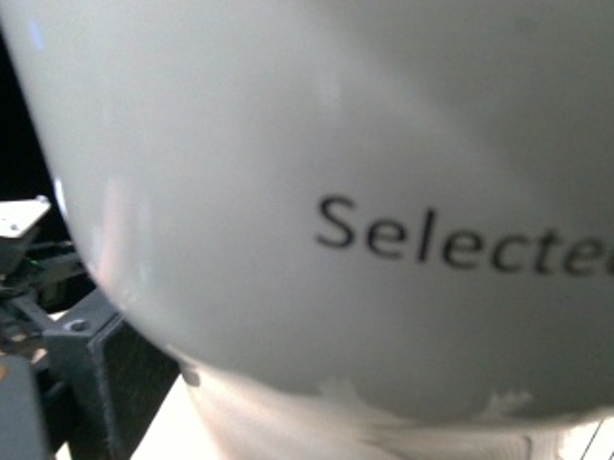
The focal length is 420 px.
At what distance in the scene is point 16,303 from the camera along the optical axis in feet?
1.096

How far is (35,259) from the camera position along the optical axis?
0.383 metres

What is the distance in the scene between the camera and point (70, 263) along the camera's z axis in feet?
1.303

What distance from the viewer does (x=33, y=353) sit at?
31.7 centimetres
